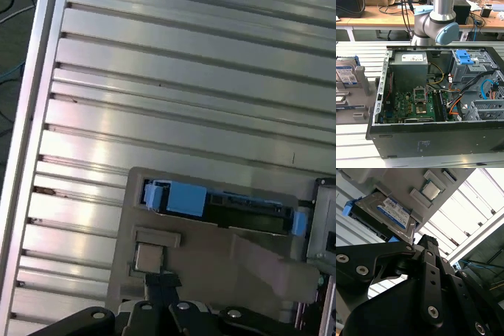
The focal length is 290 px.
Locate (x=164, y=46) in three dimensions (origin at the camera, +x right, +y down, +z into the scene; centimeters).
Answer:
(-0.5, -15.6, 38.0)

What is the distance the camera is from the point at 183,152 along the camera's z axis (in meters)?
0.379

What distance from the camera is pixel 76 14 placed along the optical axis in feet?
1.211

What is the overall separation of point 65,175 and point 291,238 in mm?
296

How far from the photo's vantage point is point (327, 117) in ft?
1.320

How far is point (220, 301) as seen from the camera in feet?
1.197

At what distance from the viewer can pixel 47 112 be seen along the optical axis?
0.359 metres

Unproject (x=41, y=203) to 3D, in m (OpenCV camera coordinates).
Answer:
(-0.158, 0.045, 0.352)

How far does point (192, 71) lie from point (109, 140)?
139 mm

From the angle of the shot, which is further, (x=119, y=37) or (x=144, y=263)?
(x=119, y=37)

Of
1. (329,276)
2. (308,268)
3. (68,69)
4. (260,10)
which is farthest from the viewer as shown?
(260,10)

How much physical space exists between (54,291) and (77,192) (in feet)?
0.418

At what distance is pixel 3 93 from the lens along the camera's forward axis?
45.65 inches

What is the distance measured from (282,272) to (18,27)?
4.495 feet

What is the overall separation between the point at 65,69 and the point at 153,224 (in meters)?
0.227

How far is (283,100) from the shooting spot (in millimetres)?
396

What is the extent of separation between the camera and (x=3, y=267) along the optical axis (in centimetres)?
34.6

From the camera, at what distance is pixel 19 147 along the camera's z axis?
35.1 centimetres

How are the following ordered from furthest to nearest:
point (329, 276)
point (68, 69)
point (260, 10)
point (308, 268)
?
1. point (260, 10)
2. point (68, 69)
3. point (329, 276)
4. point (308, 268)

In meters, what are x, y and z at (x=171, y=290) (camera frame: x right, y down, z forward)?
(0.001, 0.059, 0.141)

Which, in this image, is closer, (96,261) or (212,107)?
(96,261)

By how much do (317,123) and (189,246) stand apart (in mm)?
232

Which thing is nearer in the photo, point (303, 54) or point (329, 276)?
point (329, 276)
